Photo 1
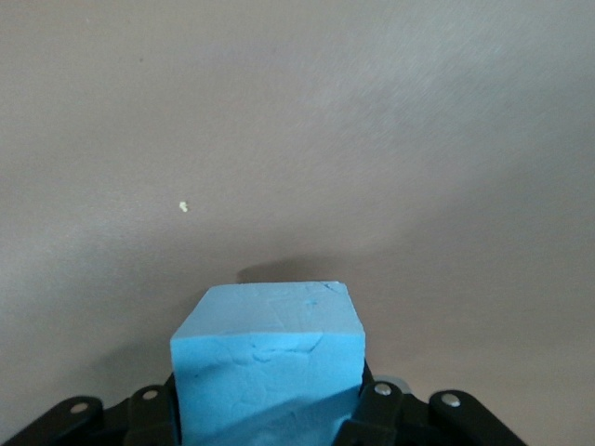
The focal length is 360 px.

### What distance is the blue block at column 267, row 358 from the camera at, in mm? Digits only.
108

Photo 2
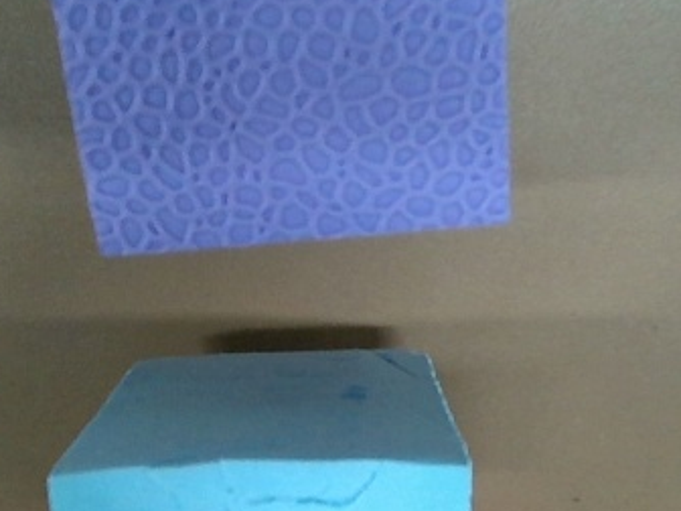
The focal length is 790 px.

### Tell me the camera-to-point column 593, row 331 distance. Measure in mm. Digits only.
182

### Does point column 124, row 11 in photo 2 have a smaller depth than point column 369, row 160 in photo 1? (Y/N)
Y.

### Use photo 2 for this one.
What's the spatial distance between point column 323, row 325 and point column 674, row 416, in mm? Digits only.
88

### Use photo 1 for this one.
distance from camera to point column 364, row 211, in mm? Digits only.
178

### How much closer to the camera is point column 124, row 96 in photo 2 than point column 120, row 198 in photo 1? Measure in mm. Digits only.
71

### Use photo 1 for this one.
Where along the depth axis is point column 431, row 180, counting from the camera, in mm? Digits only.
177

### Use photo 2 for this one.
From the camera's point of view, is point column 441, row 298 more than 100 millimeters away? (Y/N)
Y.

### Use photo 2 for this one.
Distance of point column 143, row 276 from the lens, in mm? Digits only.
175

